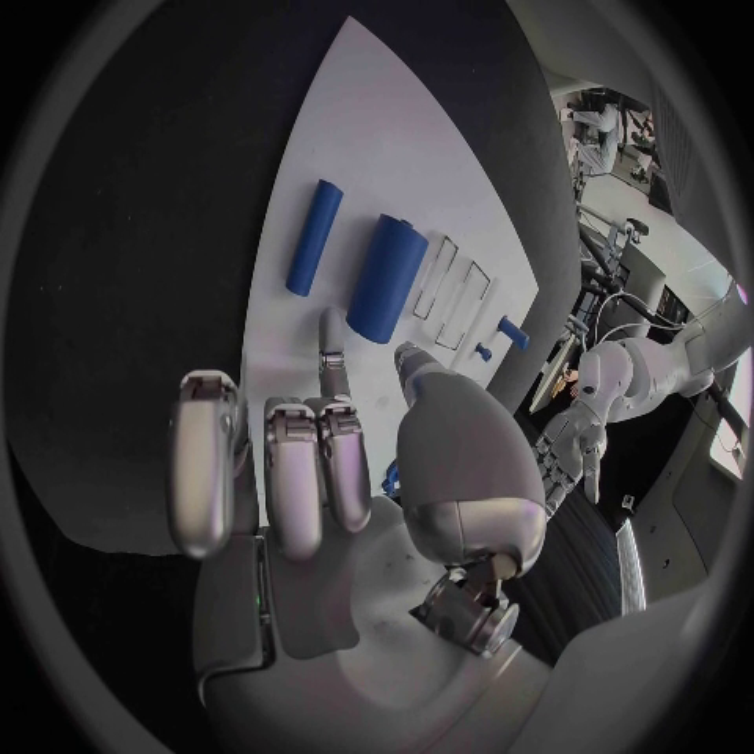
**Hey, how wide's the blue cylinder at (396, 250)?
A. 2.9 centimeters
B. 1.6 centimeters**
A

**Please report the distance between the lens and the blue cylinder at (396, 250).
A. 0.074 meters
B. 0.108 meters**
B

